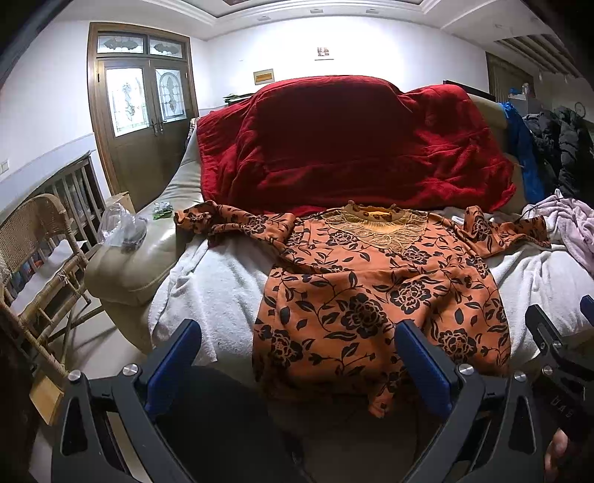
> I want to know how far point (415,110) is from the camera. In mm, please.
671 mm
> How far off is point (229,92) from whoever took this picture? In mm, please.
3460 mm
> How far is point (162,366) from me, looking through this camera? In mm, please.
74 mm
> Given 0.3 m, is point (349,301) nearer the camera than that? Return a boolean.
false
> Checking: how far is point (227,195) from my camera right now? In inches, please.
28.0 in
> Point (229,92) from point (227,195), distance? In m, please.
4.194 m
